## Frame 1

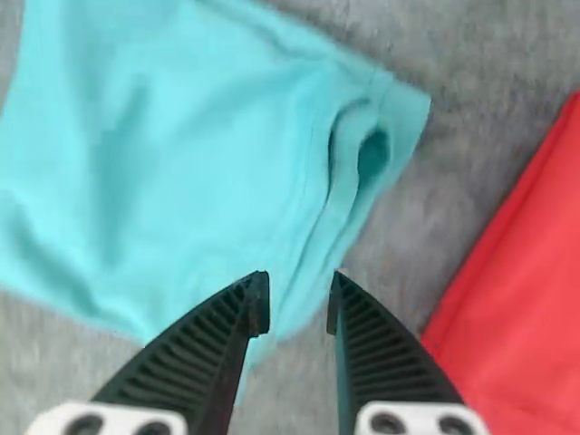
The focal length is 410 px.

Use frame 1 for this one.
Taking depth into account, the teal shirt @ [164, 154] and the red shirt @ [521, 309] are 18.6 centimetres apart.
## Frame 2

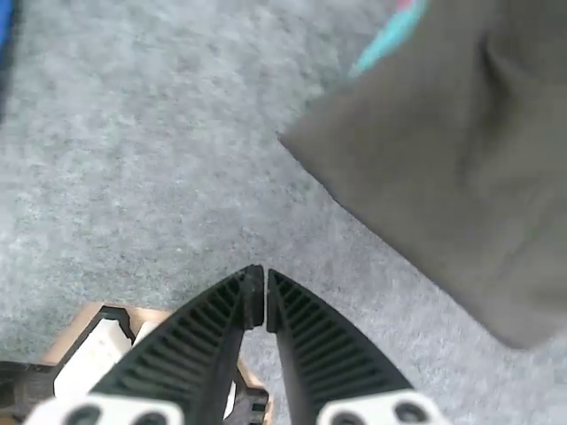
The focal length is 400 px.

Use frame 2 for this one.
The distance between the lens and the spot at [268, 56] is 19.9 centimetres.
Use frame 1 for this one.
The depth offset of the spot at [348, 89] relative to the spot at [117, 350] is -3.6 centimetres.
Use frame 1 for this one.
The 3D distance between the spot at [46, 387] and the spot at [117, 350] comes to 4.8 centimetres.
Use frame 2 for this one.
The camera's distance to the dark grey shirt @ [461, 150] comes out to 17.2 centimetres.
